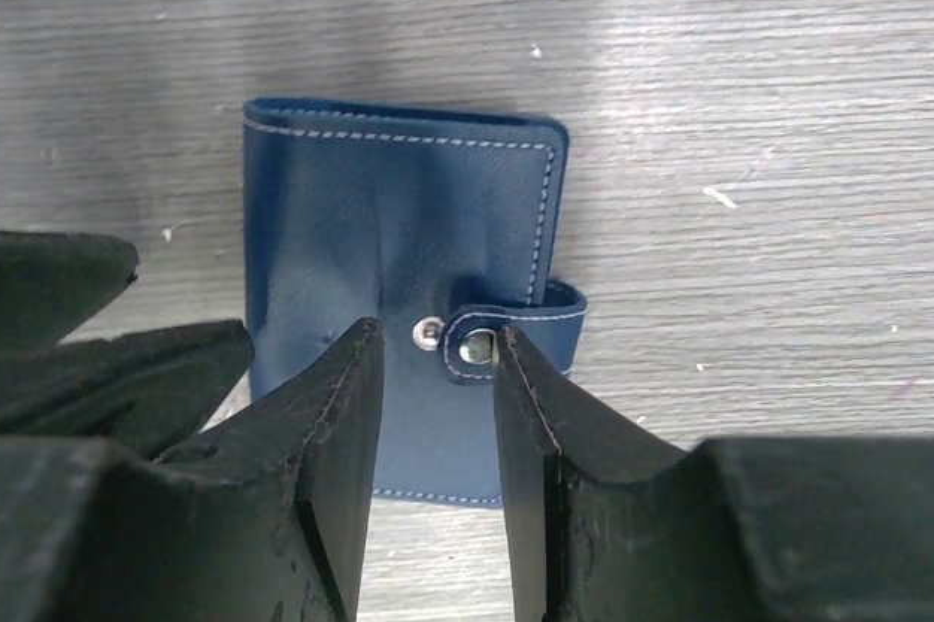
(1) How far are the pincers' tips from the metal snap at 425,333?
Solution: roughly 0.8 cm
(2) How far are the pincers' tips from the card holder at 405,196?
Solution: roughly 3.4 cm
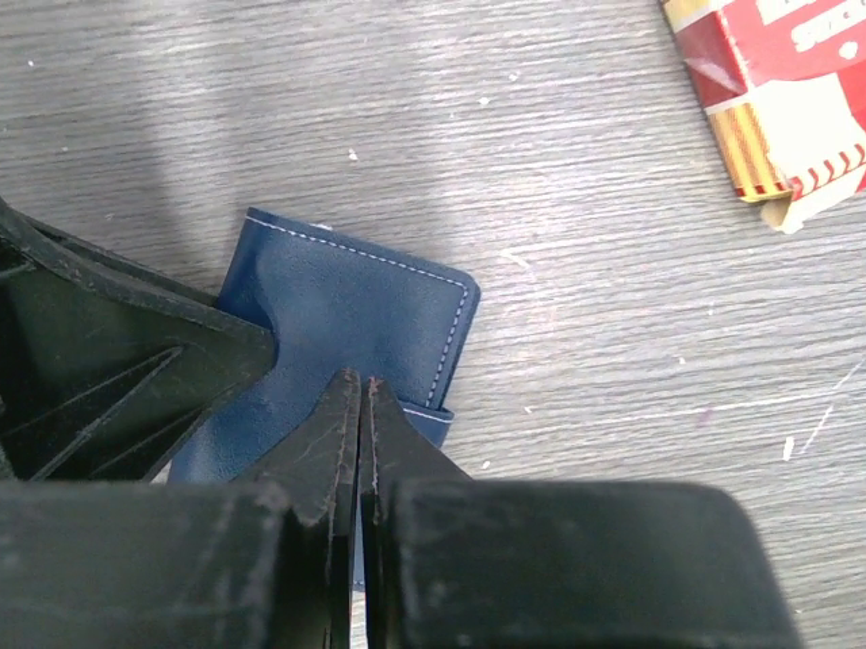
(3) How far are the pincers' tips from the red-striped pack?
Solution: roughly 16.1 cm
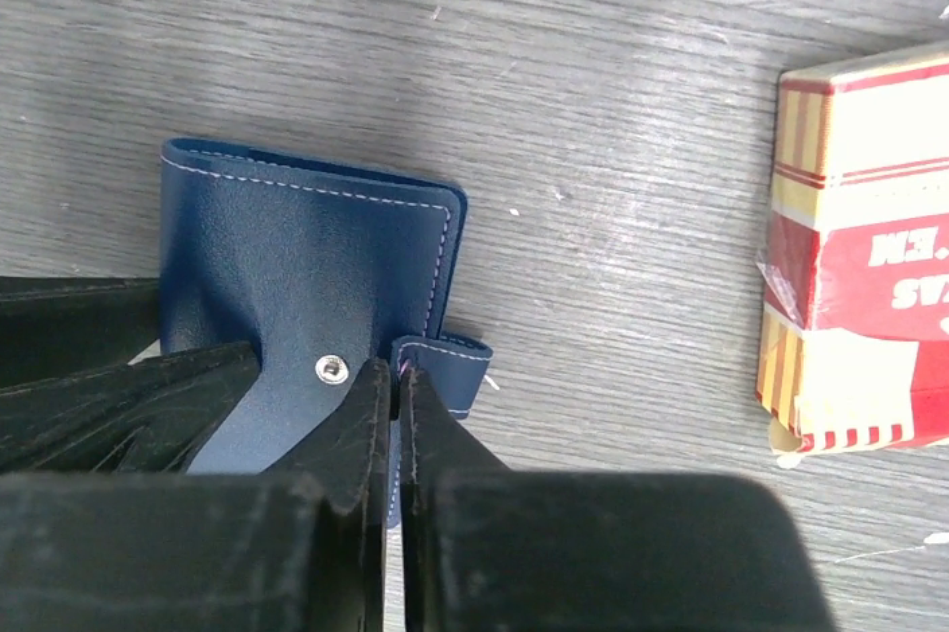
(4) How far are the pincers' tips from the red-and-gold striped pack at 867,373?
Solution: roughly 11.6 cm
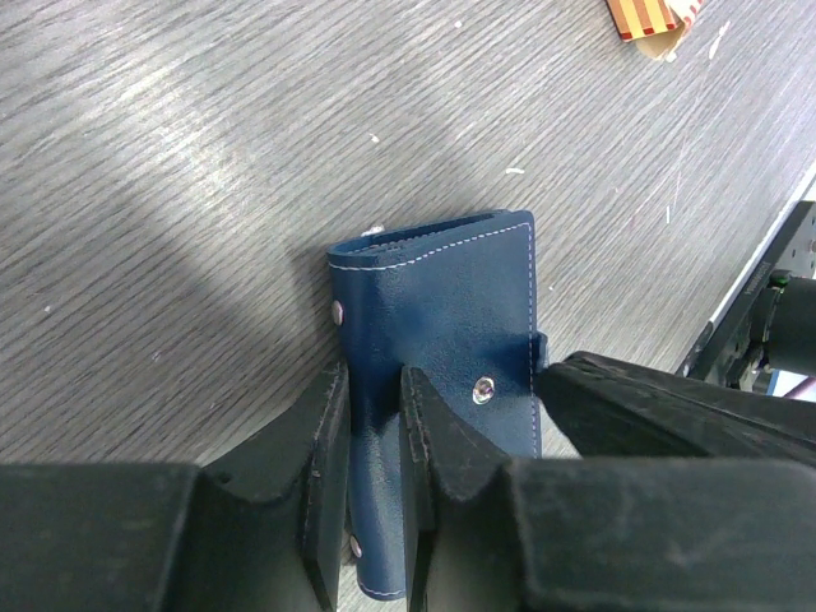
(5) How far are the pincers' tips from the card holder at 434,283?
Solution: roughly 3.0 cm
